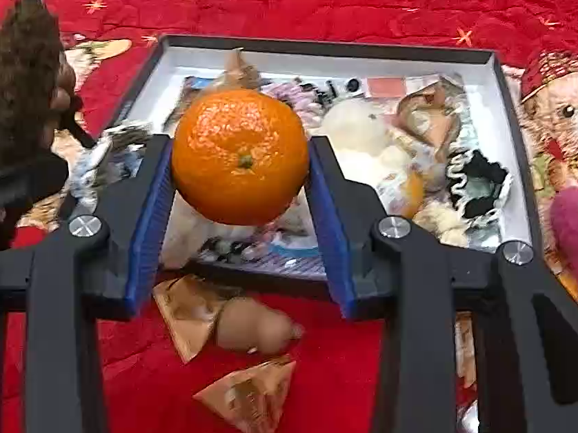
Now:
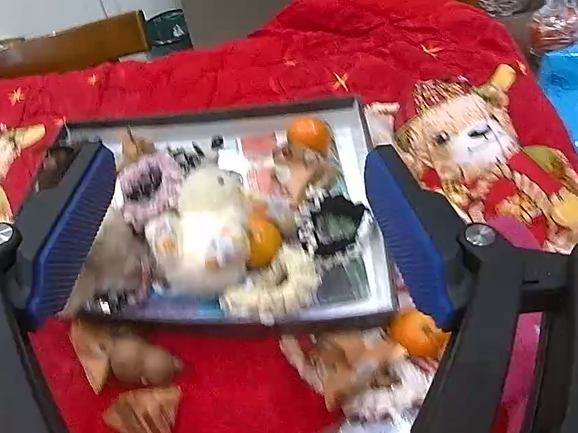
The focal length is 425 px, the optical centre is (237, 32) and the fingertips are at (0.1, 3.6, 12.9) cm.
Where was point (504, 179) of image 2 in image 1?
out of view
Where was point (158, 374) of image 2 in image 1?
[274, 343]
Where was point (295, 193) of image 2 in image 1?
[437, 143]
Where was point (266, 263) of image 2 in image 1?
[410, 216]
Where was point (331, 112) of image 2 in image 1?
[463, 65]
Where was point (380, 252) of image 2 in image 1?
[515, 218]
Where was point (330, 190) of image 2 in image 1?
[465, 146]
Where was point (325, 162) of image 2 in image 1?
[460, 115]
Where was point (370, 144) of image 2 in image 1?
[508, 104]
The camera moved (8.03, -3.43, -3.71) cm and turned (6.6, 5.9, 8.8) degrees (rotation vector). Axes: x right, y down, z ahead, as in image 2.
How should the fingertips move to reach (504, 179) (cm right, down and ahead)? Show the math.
Same point in image 1: out of view, so can't triangulate
Depth by eye ≈ 27.3 cm
Right of the camera ≈ 21.1 cm
Down from the camera ≈ 11.6 cm
From the fingertips = (right, down, depth) - fingertips = (21.1, 11.6, 27.3) - (0.1, 3.6, 12.9) = (21.0, 8.0, 14.4) cm
Is that point where the fingertips would close? no
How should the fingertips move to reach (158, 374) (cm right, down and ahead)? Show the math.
Same point in image 1: (274, 343)
Lens distortion: too large to triangulate
Depth by eye ≈ 20.4 cm
Right of the camera ≈ -5.1 cm
Down from the camera ≈ 22.0 cm
From the fingertips = (right, down, depth) - fingertips = (-5.1, 22.0, 20.4) - (0.1, 3.6, 12.9) = (-5.2, 18.4, 7.5) cm
Is that point where the fingertips would close? no
